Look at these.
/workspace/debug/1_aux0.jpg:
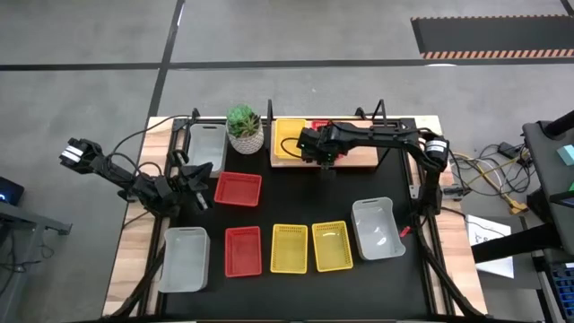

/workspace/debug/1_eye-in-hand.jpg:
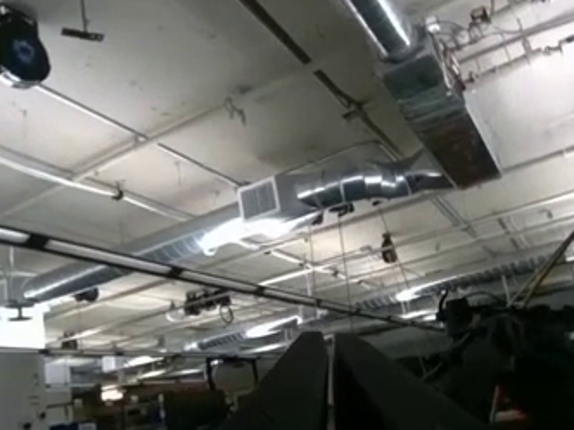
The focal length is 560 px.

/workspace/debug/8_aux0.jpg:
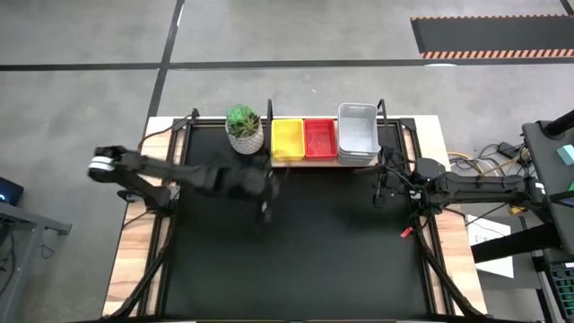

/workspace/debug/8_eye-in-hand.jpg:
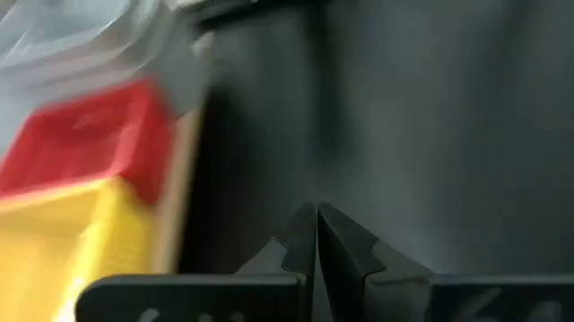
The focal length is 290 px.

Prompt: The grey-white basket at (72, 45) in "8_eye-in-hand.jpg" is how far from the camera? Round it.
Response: about 0.3 meters

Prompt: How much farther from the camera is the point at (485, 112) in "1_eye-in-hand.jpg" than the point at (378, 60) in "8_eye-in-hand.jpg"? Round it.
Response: 3.0 meters

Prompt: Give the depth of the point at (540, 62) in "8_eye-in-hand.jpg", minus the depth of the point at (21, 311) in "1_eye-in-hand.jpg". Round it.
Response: -4.6 meters

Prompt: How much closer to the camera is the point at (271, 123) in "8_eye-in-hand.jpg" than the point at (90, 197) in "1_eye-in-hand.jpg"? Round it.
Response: 3.6 meters

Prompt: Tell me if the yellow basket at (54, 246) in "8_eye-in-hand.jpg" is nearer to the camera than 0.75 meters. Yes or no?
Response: yes

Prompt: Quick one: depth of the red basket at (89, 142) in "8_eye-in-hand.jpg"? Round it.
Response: about 0.4 meters

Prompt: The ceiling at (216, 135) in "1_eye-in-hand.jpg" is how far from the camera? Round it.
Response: about 3.5 meters

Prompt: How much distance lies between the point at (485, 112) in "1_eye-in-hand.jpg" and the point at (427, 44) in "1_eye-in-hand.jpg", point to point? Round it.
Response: about 1.0 meters

